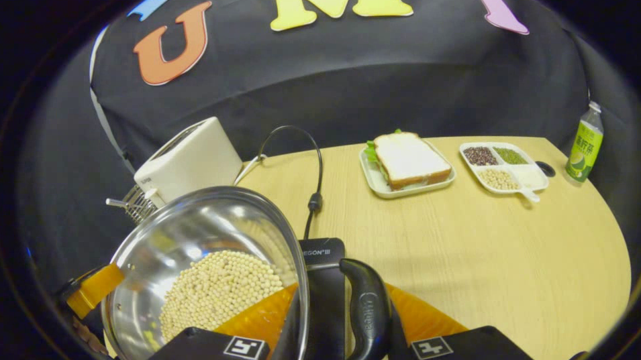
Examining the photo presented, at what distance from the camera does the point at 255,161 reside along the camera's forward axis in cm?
51.6

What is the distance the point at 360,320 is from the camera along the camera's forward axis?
0.08 meters

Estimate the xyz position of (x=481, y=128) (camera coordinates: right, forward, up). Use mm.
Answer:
(479, 507, 197)

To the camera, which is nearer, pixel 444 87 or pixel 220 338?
pixel 220 338

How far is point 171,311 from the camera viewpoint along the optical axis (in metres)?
0.16

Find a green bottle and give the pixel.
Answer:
(583, 145)

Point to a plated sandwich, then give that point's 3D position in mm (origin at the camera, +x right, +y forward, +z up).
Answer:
(409, 160), at (142, 329, 38)

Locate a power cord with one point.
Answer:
[315, 202]

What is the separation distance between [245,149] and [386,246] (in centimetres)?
50.9

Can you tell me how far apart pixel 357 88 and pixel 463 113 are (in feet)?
1.02

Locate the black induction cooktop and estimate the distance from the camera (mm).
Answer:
[323,273], 170 mm

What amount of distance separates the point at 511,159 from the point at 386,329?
0.43 meters

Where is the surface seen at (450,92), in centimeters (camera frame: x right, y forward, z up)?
(33.6, 46.2, 28.2)

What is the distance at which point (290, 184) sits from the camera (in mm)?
403

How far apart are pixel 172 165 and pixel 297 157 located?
0.27 m

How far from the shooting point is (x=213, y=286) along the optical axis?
0.18 metres

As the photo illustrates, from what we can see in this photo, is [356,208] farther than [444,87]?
No

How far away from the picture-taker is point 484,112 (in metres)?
0.47

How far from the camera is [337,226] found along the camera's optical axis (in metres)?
0.29

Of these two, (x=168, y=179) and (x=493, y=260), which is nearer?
(x=493, y=260)

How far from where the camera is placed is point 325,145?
0.60 m
